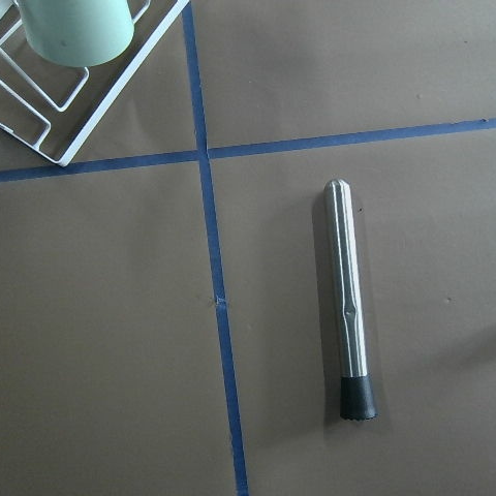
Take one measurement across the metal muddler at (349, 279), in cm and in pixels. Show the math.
Real span: about 20.6 cm
Edge pixels: (342, 179), (359, 420)
Span in the image = sqrt((359 - 342)^2 + (420 - 179)^2) = 242 px
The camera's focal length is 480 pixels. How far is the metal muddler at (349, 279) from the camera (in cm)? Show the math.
Distance = focal length * real span / span in the image = 480 * 20.6 / 242 = 40.9 cm
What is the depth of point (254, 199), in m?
0.44
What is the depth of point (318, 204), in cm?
43.9
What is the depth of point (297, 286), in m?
0.43
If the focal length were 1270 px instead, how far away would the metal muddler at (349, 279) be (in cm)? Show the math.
Distance = focal length * real span / span in the image = 1270 * 20.6 / 242 = 108.1 cm
